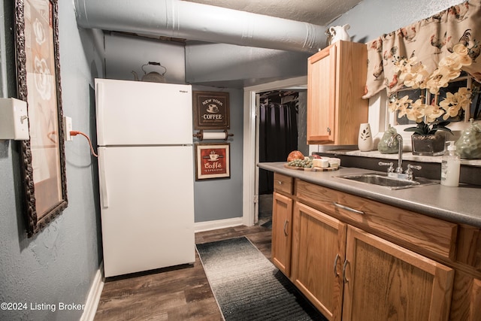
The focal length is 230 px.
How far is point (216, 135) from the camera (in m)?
2.903
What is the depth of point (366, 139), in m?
1.754
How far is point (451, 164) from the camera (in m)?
1.104
